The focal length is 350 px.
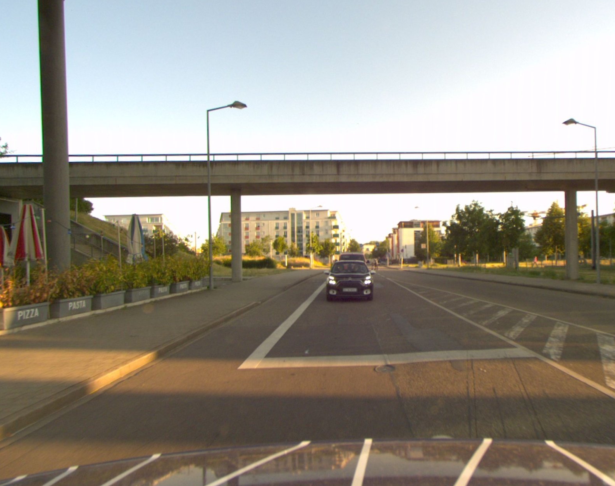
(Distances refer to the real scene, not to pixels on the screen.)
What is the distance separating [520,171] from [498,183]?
1305 millimetres

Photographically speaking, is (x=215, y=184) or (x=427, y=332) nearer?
(x=427, y=332)

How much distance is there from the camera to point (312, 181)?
20.1 metres

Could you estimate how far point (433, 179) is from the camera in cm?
1921

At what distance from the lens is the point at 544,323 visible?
7658 millimetres

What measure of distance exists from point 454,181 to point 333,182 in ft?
22.4

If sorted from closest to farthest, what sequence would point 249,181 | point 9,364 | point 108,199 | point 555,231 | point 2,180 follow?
point 9,364 → point 249,181 → point 2,180 → point 108,199 → point 555,231

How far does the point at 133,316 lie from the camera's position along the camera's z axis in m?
10.7

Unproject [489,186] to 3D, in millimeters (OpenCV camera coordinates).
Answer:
(11124, -3422, 20023)

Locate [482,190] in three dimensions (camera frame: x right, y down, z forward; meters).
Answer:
(11.32, -3.36, 21.24)

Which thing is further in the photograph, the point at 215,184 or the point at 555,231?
the point at 555,231

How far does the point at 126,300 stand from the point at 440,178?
624 inches

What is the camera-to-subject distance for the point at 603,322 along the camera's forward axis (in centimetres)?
758

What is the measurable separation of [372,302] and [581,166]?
15887 mm

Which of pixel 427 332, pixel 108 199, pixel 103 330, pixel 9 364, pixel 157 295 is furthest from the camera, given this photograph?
pixel 108 199

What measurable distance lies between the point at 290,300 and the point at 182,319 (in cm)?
482

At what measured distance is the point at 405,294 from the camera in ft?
50.1

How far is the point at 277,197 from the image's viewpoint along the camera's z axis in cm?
2388

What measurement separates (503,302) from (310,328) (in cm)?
788

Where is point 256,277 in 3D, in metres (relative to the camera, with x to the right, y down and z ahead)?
(-3.41, 2.56, 26.56)

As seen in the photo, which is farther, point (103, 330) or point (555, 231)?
point (555, 231)

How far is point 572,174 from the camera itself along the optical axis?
1815 cm

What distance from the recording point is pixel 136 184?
21345mm
